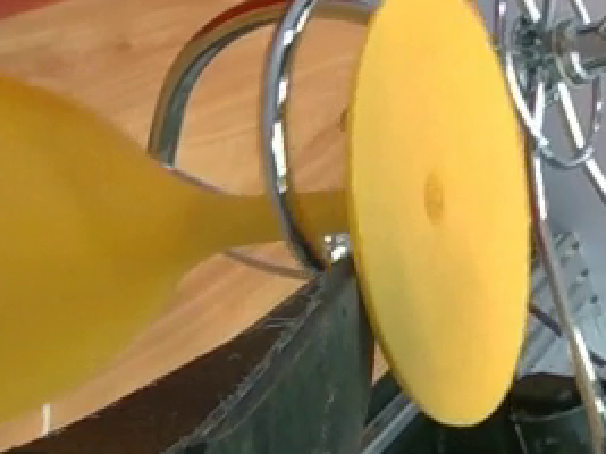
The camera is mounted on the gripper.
- distance camera to point (489,123) (inches): 6.9
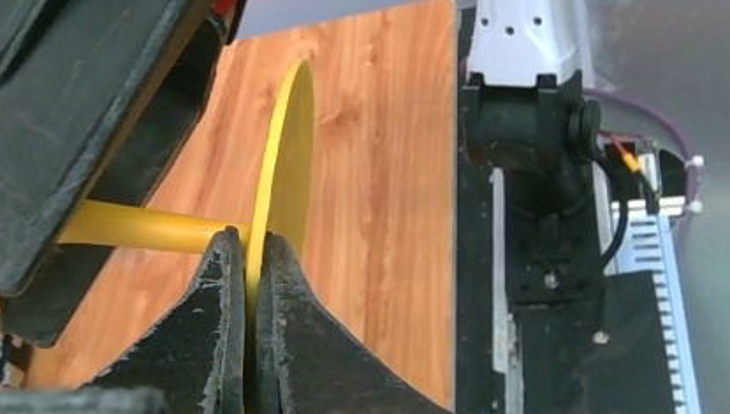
- distance camera to point (192,117) (inches): 8.2
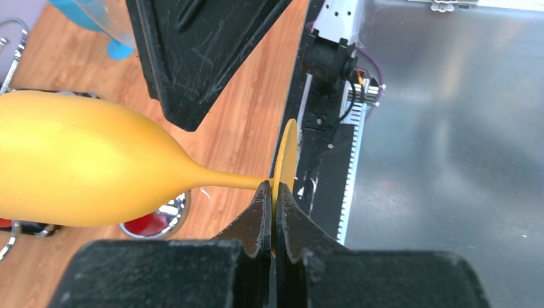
- distance camera to point (387,170) (inches): 20.0
